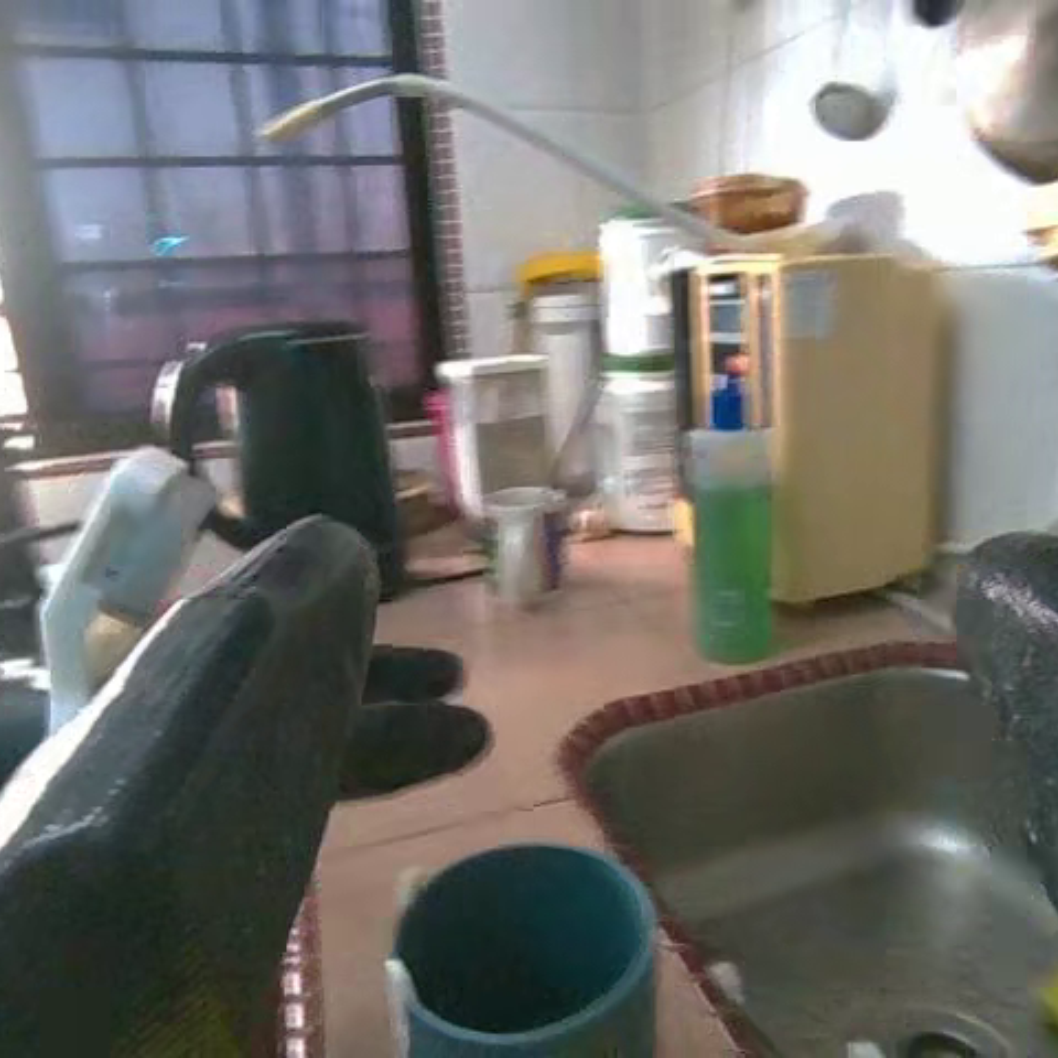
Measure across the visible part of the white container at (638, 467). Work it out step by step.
Real size ≈ 17.7 cm
Endpoints: (638, 373), (638, 532)
Size in the image = 532 − 373 = 159 px
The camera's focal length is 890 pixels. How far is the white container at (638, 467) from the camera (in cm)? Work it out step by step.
Depth = focal length × real size ÷ size in the image = 890 × 17.7 ÷ 159 = 99.1 cm
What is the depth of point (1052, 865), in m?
0.080
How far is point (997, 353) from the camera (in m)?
0.700
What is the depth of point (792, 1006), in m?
0.549
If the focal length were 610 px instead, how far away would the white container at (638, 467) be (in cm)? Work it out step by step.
Depth = focal length × real size ÷ size in the image = 610 × 17.7 ÷ 159 = 67.9 cm
